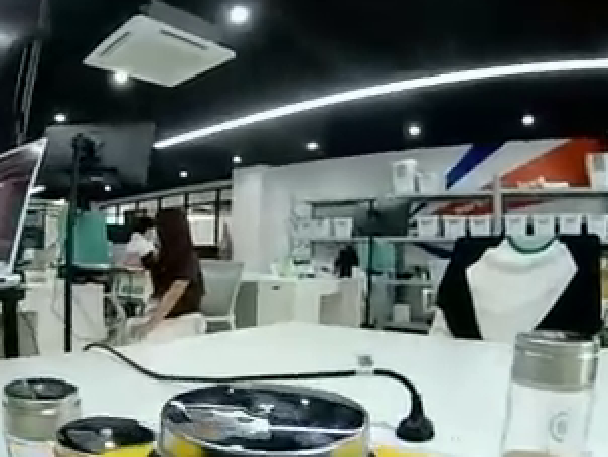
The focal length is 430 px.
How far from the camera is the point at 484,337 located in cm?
94.7

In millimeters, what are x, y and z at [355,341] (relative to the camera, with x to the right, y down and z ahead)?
(111, 236, 872)

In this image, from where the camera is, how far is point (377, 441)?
34.1 cm

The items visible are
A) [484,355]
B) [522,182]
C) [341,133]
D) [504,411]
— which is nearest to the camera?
[504,411]

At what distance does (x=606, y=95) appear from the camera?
3.796 m

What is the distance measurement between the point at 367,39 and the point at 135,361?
138.87 inches

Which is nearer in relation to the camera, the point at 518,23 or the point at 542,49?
the point at 518,23

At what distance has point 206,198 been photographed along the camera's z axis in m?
5.865

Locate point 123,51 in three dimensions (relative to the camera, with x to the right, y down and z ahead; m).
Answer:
(-1.353, -1.406, 2.881)

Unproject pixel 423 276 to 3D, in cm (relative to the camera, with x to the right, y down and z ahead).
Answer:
(142.4, 55.2, 487.9)

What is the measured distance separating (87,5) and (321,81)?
2.473 meters

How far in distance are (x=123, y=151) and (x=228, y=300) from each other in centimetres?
107.7

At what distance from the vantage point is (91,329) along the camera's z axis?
192.3cm

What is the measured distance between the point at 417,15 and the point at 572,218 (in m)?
2.698

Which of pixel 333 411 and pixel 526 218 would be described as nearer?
pixel 333 411

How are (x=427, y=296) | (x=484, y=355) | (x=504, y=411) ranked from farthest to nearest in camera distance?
(x=427, y=296)
(x=484, y=355)
(x=504, y=411)

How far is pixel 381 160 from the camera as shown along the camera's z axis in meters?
5.710

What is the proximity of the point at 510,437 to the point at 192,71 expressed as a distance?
3.617 metres

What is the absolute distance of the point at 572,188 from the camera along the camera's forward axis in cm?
404.2

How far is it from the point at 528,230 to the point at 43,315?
4562mm

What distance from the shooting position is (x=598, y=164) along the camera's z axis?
3.884 meters

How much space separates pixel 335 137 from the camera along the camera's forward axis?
18.551ft
